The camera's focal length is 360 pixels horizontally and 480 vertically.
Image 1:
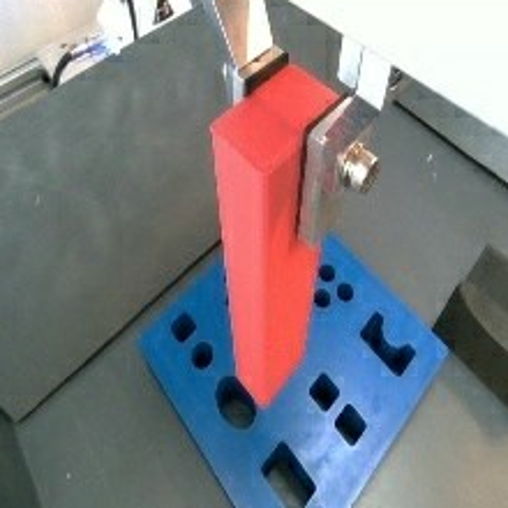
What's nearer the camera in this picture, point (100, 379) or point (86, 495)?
point (86, 495)

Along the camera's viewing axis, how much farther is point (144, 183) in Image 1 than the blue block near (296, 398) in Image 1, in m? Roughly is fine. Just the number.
0.09

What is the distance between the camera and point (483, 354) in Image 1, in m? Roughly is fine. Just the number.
0.37

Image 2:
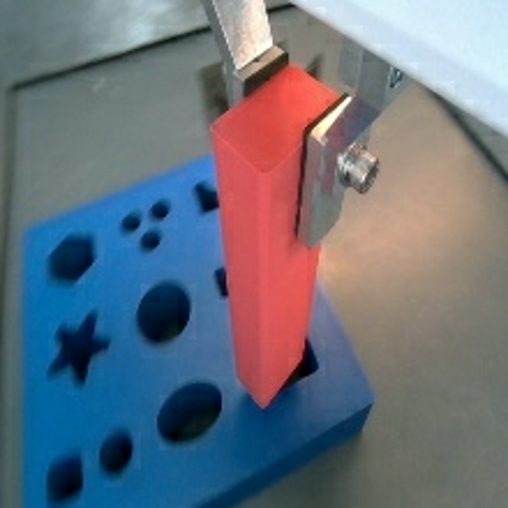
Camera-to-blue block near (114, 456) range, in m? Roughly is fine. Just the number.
0.25

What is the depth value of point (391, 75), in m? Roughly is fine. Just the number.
0.10

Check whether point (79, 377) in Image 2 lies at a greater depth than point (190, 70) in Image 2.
No

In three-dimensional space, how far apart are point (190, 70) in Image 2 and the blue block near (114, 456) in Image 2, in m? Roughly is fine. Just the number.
0.41

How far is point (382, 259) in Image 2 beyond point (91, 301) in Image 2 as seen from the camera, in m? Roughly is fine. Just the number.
0.06

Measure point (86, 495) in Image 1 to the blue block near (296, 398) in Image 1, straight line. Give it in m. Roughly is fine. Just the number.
0.22

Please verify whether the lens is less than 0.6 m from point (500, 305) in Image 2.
Yes

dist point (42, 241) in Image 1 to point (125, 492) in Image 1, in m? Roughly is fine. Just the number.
0.21

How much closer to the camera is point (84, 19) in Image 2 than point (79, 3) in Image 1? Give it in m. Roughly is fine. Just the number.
0.18

